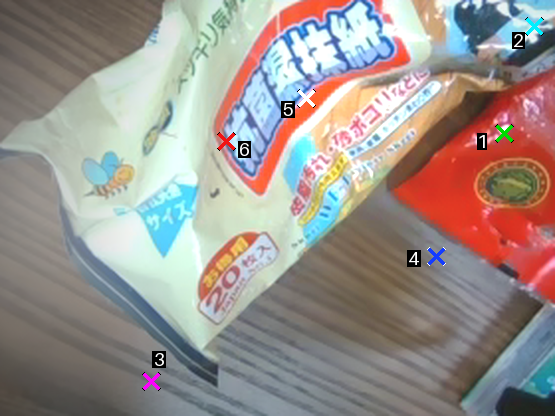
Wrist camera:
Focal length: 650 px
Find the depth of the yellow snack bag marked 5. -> approximately 246 millimetres
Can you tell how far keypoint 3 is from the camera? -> approximately 290 millimetres
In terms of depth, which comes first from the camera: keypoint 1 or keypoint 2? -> keypoint 2
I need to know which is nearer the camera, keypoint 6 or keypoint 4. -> keypoint 6
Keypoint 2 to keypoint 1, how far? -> approximately 51 millimetres
